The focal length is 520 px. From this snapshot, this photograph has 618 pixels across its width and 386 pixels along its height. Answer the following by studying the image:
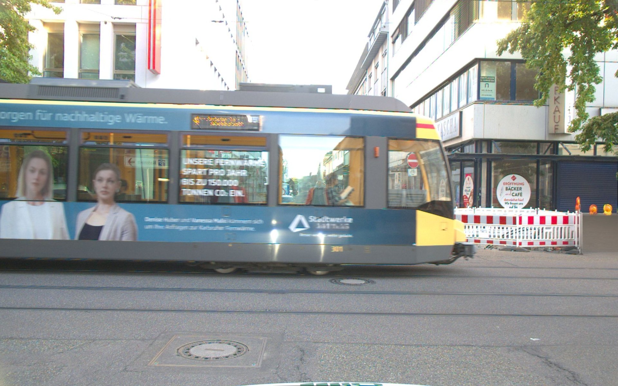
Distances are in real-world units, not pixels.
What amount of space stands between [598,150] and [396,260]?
1567 cm

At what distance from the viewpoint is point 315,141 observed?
38.4ft

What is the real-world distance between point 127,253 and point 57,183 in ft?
5.63

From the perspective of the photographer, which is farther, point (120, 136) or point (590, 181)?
point (590, 181)

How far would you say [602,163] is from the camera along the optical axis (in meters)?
21.3

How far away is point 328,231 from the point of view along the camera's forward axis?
371 inches

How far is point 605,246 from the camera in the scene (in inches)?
604

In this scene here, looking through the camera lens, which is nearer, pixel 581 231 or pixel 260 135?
pixel 260 135

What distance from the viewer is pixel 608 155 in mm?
19996

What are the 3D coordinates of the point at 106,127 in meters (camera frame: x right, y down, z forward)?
(-3.74, -1.06, 9.36)

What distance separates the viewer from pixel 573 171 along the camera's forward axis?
21.3 meters

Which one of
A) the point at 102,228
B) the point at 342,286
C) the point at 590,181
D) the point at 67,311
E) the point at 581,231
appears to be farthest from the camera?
the point at 590,181

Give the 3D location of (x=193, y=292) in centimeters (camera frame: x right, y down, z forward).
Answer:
(-184, 149, 792)

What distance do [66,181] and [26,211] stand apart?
2.77 ft

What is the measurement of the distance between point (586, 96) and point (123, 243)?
18.9 m

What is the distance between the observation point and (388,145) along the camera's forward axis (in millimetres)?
9610

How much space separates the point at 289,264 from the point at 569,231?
10943mm

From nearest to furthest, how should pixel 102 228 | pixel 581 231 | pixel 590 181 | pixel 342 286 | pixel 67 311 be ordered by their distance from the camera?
pixel 67 311 → pixel 342 286 → pixel 102 228 → pixel 581 231 → pixel 590 181

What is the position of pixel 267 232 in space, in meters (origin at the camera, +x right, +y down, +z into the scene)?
(-0.83, 0.74, 9.41)

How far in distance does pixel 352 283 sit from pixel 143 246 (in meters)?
3.77

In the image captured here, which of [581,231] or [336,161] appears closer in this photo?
[336,161]

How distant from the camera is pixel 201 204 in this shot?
30.7 feet

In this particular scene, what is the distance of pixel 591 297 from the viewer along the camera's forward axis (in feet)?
26.7
